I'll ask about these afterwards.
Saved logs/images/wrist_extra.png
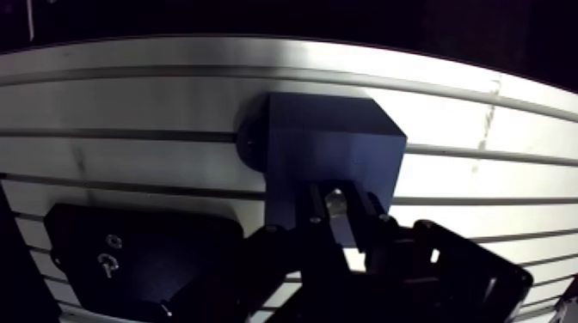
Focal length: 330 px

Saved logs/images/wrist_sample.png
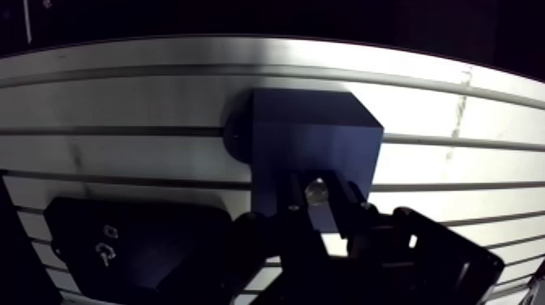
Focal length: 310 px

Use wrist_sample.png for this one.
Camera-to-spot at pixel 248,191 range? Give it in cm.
I'd say 27.0 cm.
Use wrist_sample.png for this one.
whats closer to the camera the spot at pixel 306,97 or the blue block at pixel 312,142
The blue block at pixel 312,142 is closer.
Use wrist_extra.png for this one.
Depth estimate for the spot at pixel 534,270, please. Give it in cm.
It's about 33.2 cm away.
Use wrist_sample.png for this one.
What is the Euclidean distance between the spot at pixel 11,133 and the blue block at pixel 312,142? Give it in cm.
The distance is about 29.0 cm.
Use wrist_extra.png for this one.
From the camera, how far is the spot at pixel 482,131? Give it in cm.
Close to 23.8 cm.
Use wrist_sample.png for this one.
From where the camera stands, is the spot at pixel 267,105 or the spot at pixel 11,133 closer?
The spot at pixel 267,105 is nearer.
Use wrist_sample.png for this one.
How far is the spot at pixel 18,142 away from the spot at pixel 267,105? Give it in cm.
roughly 25.4 cm
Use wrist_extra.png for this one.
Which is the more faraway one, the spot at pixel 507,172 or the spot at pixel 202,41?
My answer is the spot at pixel 507,172.
